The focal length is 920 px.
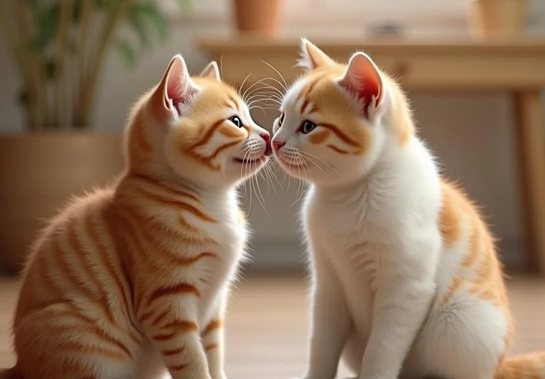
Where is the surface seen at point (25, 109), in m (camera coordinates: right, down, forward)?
(-1.00, -0.32, 3.76)

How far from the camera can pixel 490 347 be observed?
145cm

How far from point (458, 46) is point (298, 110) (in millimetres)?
2082

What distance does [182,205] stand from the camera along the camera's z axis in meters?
1.46

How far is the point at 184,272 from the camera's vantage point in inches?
56.0

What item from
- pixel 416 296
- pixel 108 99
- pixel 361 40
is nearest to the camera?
pixel 416 296

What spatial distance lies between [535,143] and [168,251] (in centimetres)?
241

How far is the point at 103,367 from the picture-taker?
1.41 metres

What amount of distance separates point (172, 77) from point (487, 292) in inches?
24.2

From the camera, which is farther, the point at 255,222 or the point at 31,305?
the point at 255,222

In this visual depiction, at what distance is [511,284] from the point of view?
125 inches

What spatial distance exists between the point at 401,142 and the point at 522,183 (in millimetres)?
2438

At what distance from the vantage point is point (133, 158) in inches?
59.7

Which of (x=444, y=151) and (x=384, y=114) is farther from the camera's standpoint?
(x=444, y=151)

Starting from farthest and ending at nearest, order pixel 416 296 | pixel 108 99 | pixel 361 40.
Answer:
pixel 108 99 → pixel 361 40 → pixel 416 296

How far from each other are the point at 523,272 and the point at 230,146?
2.39m

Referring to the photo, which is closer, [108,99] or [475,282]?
[475,282]

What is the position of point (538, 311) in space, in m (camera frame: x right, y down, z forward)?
(0.74, 0.34, 2.55)

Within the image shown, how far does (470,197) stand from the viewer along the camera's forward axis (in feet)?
13.1

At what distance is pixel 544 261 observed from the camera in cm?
349

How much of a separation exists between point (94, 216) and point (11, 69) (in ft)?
8.87

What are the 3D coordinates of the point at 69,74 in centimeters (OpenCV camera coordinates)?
(-87, -49, 396)

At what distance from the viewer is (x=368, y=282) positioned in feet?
4.79
